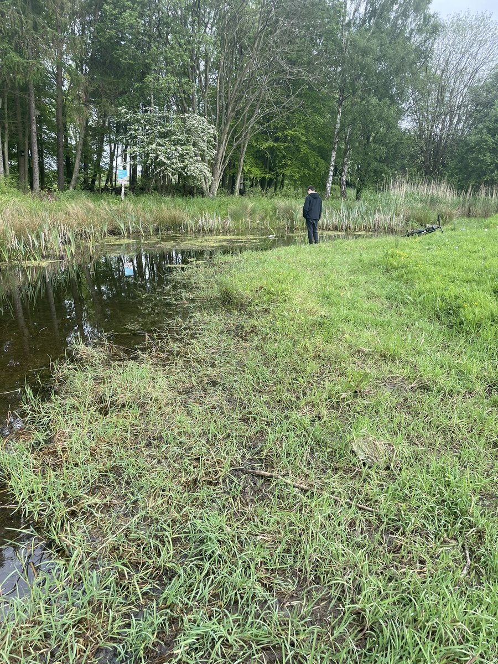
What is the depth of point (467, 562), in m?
1.598
